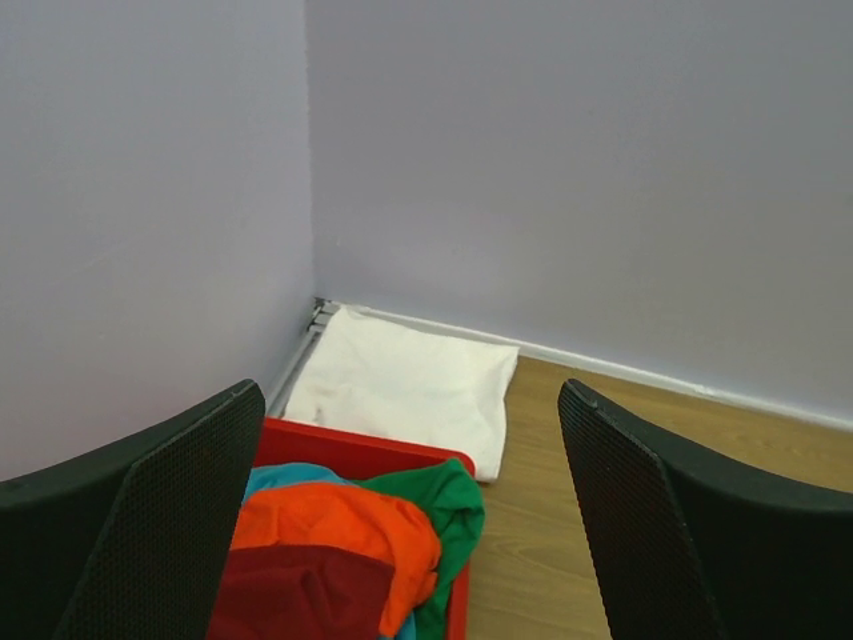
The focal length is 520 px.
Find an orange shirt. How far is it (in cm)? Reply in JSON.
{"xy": [353, 519], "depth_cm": 46.3}
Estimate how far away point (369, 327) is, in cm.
74.9
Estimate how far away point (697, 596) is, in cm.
7.3
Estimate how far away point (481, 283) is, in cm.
77.2
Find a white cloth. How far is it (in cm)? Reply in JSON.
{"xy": [383, 379], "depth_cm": 68.1}
